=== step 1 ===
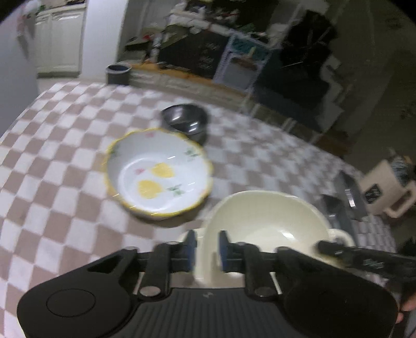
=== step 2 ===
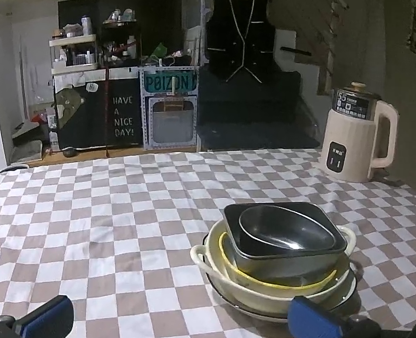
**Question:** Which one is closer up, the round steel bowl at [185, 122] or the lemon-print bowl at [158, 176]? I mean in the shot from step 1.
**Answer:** The lemon-print bowl.

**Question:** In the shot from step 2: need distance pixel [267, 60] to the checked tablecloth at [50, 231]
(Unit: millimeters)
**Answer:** 2018 mm.

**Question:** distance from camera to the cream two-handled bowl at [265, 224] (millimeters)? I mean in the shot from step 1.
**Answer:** 210 mm.

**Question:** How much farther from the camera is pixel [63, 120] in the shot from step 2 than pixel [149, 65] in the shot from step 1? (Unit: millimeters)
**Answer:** 567 mm.

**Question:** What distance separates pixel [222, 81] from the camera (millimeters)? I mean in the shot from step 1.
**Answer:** 1693 mm.

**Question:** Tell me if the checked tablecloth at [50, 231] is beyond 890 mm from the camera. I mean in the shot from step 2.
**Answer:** No.

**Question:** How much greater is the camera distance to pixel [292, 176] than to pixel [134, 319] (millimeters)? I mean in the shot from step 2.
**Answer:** 401 mm.

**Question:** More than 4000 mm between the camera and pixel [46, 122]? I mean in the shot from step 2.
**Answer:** No.

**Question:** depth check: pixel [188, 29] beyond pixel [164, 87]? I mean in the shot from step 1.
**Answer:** No.

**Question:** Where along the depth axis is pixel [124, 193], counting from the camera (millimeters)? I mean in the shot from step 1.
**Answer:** 244 mm.

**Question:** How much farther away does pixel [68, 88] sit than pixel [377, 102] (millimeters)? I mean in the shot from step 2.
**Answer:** 1386 mm.

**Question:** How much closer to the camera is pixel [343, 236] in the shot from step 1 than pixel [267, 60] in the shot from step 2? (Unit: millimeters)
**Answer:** 1976 mm.

